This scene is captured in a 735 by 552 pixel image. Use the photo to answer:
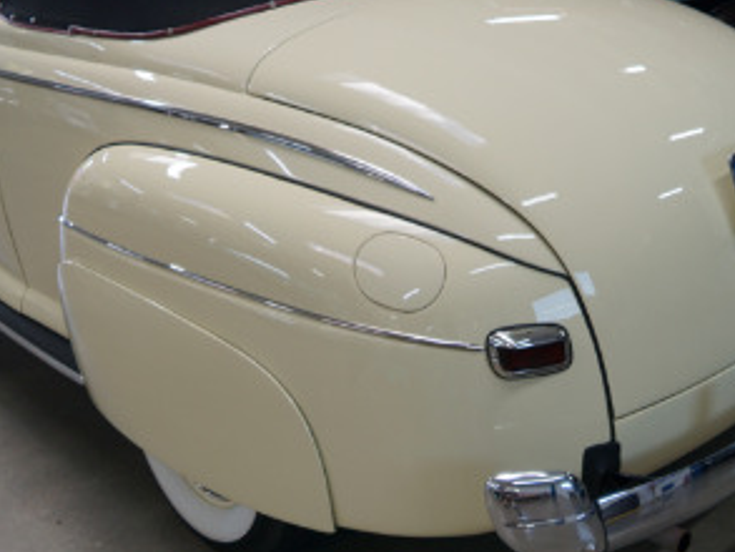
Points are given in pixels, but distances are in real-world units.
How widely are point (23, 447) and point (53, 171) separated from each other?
92 centimetres

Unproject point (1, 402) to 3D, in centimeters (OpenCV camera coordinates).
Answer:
(-114, 39, 339)

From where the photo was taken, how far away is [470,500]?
1835 millimetres

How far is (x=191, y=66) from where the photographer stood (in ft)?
7.36

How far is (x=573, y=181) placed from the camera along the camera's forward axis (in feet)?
6.13

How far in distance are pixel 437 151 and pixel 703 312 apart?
1.92 ft

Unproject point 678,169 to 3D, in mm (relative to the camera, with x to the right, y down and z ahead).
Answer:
(590, -202, 1987)

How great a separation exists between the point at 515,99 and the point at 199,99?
2.14 feet

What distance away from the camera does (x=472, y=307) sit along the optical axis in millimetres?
1733

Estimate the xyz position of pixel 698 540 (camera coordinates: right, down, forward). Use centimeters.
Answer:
(77, 62, 248)

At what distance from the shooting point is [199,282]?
6.52ft

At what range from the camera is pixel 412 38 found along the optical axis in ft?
7.14

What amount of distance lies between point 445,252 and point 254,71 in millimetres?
638

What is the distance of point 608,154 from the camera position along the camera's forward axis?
76.2 inches

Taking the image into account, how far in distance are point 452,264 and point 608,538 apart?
52 centimetres

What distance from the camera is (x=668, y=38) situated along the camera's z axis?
232cm

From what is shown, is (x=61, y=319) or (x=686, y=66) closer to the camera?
(x=686, y=66)

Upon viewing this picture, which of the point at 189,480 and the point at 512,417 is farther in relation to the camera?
the point at 189,480

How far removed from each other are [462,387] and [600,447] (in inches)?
11.3

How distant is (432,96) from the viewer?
197cm

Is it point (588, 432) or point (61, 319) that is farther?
point (61, 319)

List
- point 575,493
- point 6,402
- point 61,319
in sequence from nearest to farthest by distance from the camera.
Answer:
point 575,493 → point 61,319 → point 6,402

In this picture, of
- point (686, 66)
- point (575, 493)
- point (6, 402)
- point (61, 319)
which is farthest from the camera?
point (6, 402)
